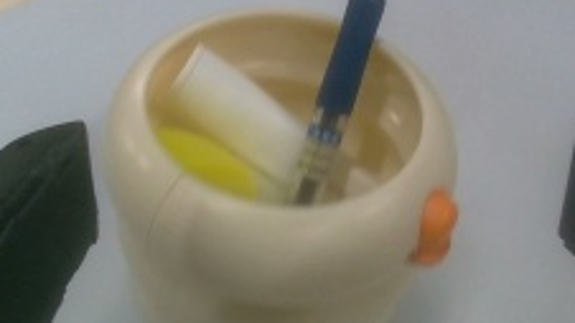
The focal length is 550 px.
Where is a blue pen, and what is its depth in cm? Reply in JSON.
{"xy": [344, 80], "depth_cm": 17.2}
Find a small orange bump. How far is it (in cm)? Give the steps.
Position in the image: (433, 227)
Opposite edges: (426, 266), (445, 192)
Size in the image = sqrt((445 - 426)^2 + (266 - 192)^2) = 76 px
Physical size: about 2.1 cm
Depth = focal length * physical size / size in the image = 550 * 2.1 / 76 = 15.2 cm
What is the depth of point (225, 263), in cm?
13.1
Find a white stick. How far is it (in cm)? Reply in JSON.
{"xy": [237, 115], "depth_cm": 17.5}
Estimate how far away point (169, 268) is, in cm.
14.4
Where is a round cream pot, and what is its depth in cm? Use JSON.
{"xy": [276, 237], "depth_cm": 12.7}
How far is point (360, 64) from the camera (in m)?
0.17
